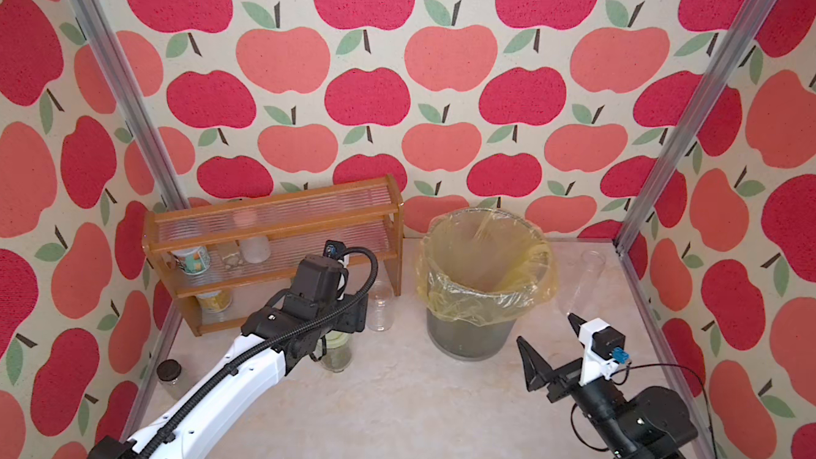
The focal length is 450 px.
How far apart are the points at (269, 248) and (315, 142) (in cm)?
27.7
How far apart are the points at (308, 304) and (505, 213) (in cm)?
48.7
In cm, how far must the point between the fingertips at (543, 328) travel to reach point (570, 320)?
4.7
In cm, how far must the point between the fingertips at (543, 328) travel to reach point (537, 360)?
8.2
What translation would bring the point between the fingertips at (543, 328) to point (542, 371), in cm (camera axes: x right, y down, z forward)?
-3.0, 5.1, -8.1
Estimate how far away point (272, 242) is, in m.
0.998
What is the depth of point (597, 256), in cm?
96.2
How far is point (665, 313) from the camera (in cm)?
109.3
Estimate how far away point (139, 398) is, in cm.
99.7
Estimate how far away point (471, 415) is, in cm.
92.1
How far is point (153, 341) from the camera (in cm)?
107.0
